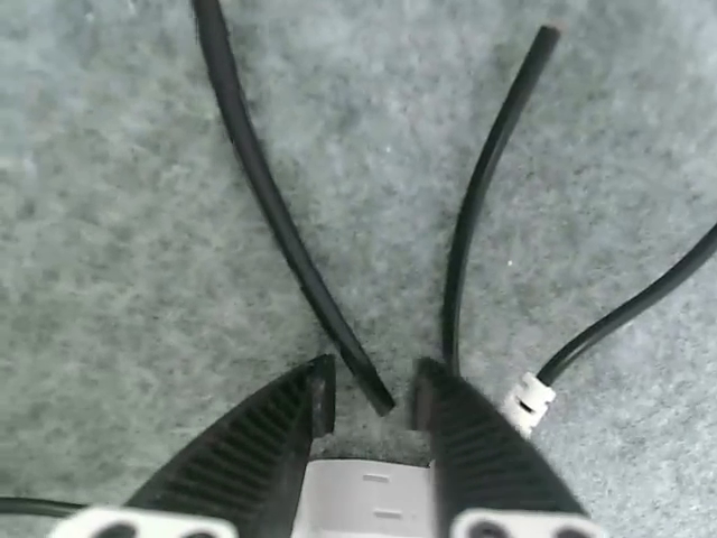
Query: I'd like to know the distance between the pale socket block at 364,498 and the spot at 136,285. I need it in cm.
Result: 7.5 cm
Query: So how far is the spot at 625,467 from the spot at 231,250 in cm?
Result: 15.8 cm
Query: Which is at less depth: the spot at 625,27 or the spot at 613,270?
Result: The spot at 625,27
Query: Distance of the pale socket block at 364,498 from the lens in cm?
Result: 12.7 cm
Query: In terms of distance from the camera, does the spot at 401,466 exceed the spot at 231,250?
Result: Yes
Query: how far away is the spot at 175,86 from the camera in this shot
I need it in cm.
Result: 8.9 cm
